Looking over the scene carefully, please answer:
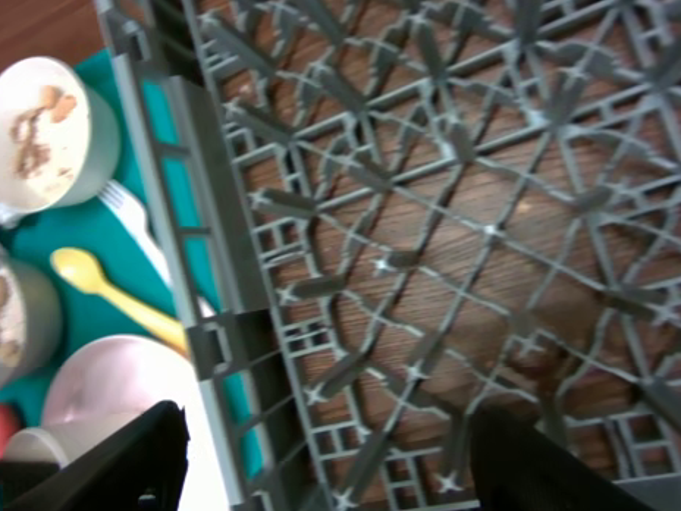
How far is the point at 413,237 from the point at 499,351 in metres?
0.09

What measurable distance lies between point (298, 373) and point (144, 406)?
141 millimetres

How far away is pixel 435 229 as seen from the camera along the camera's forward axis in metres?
0.30

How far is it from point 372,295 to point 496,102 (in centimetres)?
14.3

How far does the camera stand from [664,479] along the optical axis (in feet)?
0.83

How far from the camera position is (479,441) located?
9.2cm

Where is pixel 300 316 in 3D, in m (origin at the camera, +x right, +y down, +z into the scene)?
(-0.028, 0.043, 0.335)

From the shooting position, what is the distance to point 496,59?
0.944 ft

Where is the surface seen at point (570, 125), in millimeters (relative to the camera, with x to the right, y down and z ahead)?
(130, -74, 272)

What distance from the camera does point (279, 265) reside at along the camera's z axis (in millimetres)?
339

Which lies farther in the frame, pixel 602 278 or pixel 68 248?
pixel 68 248

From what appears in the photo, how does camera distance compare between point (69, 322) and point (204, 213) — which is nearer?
point (204, 213)

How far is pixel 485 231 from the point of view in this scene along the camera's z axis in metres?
0.29

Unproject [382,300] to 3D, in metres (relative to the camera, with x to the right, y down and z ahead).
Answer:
(0.027, 0.029, 0.310)

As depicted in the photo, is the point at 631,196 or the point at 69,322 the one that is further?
the point at 69,322

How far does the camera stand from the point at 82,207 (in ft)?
1.29

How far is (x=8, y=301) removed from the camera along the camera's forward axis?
414 millimetres

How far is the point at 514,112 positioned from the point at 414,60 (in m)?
0.07

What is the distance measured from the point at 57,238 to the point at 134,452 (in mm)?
398

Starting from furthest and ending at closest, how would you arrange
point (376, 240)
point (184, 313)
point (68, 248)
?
point (68, 248)
point (376, 240)
point (184, 313)

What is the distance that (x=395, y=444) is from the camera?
30.5 cm

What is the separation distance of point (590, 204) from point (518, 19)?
4.37 inches

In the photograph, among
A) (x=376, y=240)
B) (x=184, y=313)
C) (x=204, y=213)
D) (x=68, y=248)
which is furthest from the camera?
(x=68, y=248)
